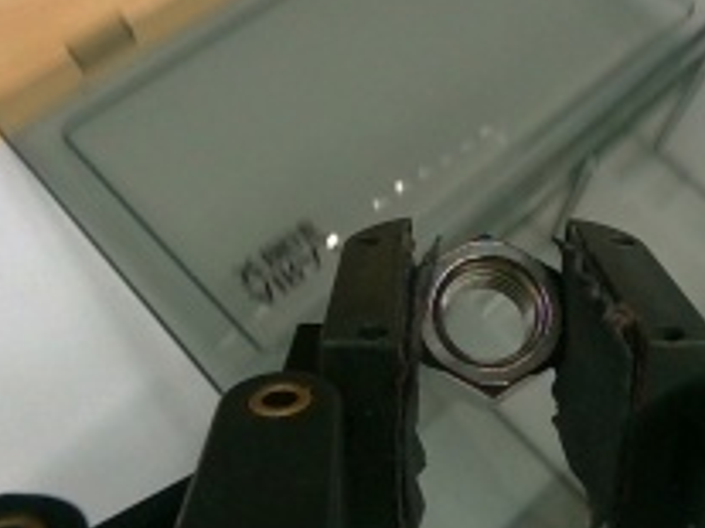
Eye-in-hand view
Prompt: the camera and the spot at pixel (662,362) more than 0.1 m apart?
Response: no

